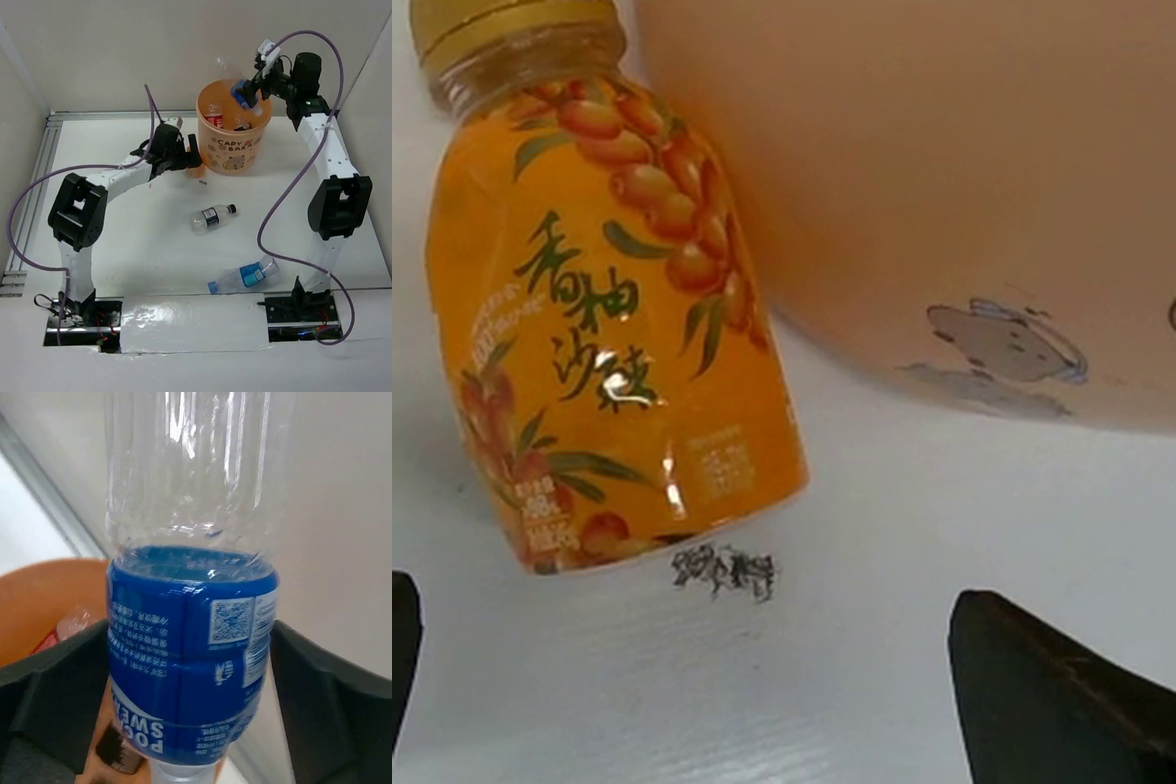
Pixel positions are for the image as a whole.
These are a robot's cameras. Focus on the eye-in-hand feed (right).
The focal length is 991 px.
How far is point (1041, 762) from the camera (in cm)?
10.8
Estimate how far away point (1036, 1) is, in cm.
11.7
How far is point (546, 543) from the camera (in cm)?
18.3
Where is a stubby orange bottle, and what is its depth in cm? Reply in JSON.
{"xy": [606, 335], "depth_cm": 17.1}
